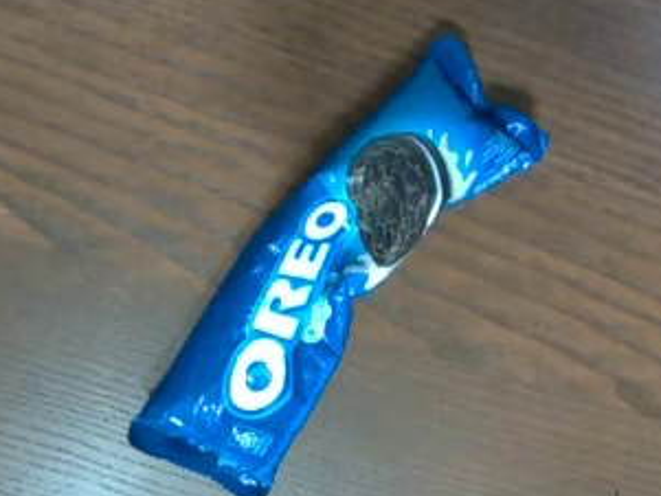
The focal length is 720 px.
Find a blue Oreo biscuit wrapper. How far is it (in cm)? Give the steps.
Location: (444, 143)
Edges: (179, 463), (484, 89)
Size in the image = √((484 - 179)² + (463 - 89)²) = 483 px
Real size ≈ 18.7 cm
Depth = focal length · real size / size in the image = 720 · 18.7 / 483 = 27.9 cm
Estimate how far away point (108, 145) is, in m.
0.290
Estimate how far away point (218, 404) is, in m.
0.273
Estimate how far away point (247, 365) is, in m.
0.270
